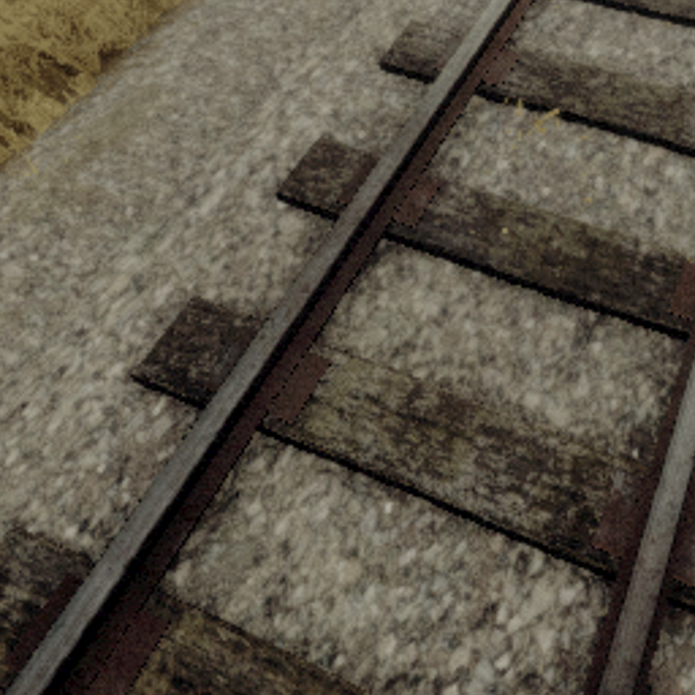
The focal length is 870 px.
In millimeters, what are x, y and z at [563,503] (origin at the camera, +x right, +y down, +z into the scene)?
(761, 525, 3110)

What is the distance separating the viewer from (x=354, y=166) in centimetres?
405

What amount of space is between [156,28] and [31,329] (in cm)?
227

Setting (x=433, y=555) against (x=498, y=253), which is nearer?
(x=433, y=555)

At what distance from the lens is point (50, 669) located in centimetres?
295

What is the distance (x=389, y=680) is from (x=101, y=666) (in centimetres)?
86

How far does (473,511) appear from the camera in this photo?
3.15 metres

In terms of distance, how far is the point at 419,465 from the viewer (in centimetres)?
327

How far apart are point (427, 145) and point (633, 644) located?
2.30 metres

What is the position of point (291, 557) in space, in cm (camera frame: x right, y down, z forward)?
(-15, 66, 324)

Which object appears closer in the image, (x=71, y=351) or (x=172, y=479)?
(x=172, y=479)

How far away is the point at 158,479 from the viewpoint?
3.20 m

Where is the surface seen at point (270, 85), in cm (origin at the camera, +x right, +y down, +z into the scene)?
(-42, -143, 473)

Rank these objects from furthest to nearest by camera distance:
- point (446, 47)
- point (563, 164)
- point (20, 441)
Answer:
point (446, 47)
point (563, 164)
point (20, 441)

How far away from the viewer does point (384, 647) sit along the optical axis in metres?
3.04

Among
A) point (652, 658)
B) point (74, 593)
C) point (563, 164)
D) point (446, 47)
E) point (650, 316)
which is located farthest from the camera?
point (446, 47)

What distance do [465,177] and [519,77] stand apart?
707mm

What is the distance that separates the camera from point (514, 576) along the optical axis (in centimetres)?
308

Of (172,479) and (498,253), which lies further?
(498,253)

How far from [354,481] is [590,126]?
205 cm

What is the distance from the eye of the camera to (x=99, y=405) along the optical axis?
3.66 metres

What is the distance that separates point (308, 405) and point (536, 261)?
1.09m

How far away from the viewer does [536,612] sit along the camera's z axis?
3.01 meters
